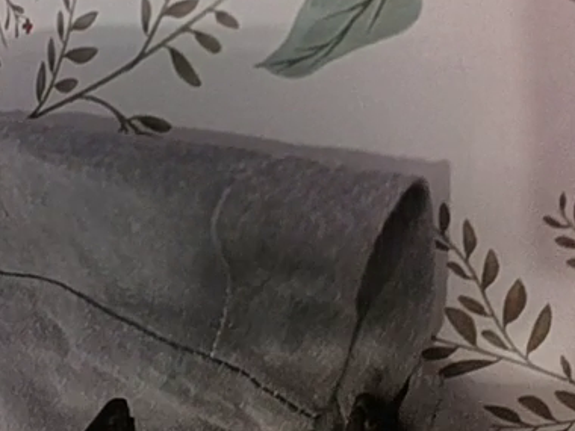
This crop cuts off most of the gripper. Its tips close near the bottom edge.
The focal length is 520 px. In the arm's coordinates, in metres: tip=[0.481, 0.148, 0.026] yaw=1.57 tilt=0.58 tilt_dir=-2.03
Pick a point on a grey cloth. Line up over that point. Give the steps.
Grey cloth: at (6, 272)
Where the gripper would land: (257, 400)
Error right in the picture ≈ -0.081 m
Error up in the picture ≈ 0.012 m
Picture right, in the arm's axes = (cos(yaw), sin(yaw)) = (cos(1.57), sin(1.57)) = (0.001, 1.000)
Picture up, in the arm's axes = (-sin(yaw), cos(yaw)) = (-1.000, 0.001)
Move = error right × picture right + error up × picture up = -0.081 × (0.001, 1.000) + 0.012 × (-1.000, 0.001) = (-0.012, -0.081) m
Target = tip + move = (0.481, 0.148) + (-0.012, -0.081) = (0.469, 0.067) m
Distance to move = √((-0.012)² + (-0.081)²) = 0.082 m
Lined up before the move (within 0.02 m)? 0.082 ≥ 0.02, so no
